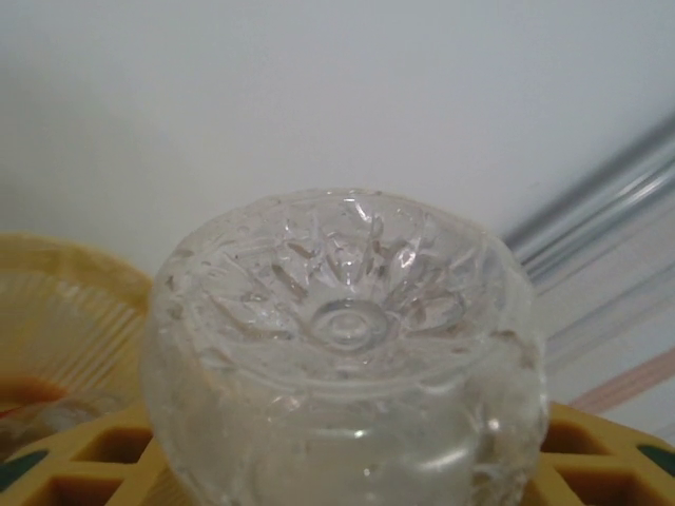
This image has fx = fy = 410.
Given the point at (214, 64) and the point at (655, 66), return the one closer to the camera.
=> point at (214, 64)
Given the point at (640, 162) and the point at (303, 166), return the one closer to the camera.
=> point at (303, 166)
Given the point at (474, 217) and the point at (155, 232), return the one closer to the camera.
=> point at (155, 232)
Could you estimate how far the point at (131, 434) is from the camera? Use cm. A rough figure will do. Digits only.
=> 7
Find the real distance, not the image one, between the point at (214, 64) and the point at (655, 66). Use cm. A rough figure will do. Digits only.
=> 62
